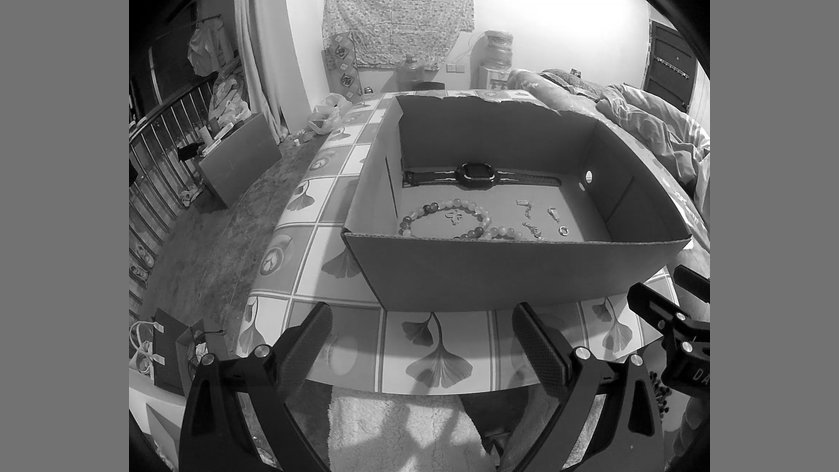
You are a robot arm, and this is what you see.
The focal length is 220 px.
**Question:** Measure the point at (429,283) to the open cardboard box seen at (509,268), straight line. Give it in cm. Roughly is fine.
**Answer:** 5

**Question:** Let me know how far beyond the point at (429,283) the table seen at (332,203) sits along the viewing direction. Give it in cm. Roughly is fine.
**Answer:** 14

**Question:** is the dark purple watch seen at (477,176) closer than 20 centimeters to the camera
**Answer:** No

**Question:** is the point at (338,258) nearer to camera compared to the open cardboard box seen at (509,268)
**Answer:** No

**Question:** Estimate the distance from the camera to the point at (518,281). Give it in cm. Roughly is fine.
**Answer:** 14

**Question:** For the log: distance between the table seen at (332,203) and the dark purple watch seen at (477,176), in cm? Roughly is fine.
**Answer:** 20

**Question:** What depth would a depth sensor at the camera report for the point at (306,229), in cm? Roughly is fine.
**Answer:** 26

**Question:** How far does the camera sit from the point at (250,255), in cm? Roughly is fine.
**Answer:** 83

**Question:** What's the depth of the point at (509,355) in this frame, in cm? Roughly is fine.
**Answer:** 16

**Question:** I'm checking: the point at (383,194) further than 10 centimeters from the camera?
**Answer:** Yes

